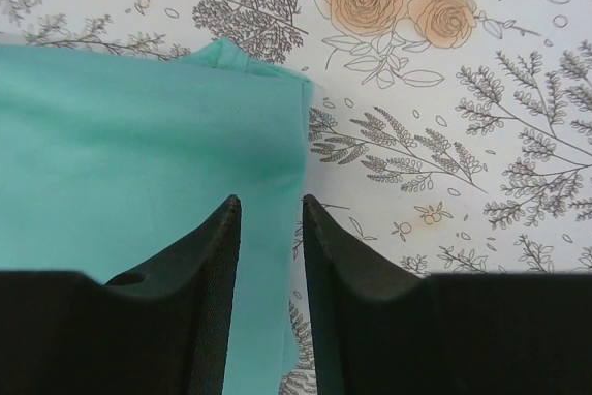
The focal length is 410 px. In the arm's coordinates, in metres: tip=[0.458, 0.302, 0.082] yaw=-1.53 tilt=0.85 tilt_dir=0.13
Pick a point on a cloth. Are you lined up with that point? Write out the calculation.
Cloth: pixel (86, 157)
Going straight down, the gripper lands at: (282, 187)
Gap right in the picture ≈ -0.097 m
Gap up in the picture ≈ 0.015 m
Picture right, in the arm's axes = (cos(yaw), sin(yaw)) = (cos(-1.53), sin(-1.53)) = (0.041, -0.999)
Picture up, in the arm's axes = (-sin(yaw), cos(yaw)) = (0.999, 0.041)
Move = gap right × picture right + gap up × picture up = -0.097 × (0.041, -0.999) + 0.015 × (0.999, 0.041) = (0.011, 0.098) m
Goal = tip + move = (0.458, 0.302) + (0.011, 0.098) = (0.469, 0.400) m
Length of the move = √(0.011² + 0.098²) = 0.099 m
Lined up (within 0.02 m)? 0.099 ≥ 0.02, so no
